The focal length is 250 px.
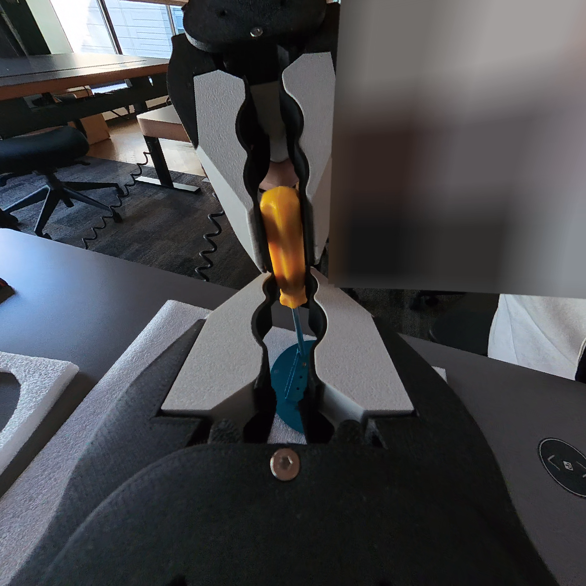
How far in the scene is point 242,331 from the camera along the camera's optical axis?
89mm

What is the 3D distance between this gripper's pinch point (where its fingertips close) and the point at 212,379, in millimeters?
93

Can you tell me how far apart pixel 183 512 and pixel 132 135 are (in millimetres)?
3810

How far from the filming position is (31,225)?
1.57 metres

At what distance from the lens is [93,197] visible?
1850 millimetres

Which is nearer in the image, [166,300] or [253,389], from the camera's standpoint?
[253,389]

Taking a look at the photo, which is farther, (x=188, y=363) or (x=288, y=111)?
(x=288, y=111)

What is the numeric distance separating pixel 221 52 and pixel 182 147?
3.14 meters

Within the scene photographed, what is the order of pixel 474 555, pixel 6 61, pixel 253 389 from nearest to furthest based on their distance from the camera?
pixel 474 555, pixel 253 389, pixel 6 61

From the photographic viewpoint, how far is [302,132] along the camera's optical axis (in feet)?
0.35

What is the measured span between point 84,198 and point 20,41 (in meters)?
2.08

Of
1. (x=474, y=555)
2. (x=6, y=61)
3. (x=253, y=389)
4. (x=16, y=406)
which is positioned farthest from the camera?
(x=6, y=61)

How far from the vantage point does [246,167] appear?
105 mm

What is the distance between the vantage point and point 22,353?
225 mm

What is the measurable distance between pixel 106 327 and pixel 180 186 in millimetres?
2028

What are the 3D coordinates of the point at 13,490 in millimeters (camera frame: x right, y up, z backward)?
(-178, -126, -157)

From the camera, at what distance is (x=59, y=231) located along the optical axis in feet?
5.05

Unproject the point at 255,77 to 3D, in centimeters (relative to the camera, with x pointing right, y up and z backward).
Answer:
(-2.0, 11.7, -13.4)

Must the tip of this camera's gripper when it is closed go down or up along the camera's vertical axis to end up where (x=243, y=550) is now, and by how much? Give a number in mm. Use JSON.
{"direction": "down", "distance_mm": 56}

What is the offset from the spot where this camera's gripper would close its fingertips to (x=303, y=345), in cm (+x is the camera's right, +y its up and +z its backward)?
(1.1, -6.3, -7.5)

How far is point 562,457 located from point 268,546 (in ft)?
0.82

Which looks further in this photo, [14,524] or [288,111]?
[14,524]

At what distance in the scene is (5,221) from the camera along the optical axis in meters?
1.09

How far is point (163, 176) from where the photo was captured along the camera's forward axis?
189.3 cm

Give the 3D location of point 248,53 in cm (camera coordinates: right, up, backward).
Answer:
(-2.2, 11.9, -12.2)

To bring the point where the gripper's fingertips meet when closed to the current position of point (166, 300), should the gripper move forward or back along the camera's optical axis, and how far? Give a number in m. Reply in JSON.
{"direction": "forward", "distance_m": 0.118}

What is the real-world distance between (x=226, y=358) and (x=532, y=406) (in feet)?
0.85
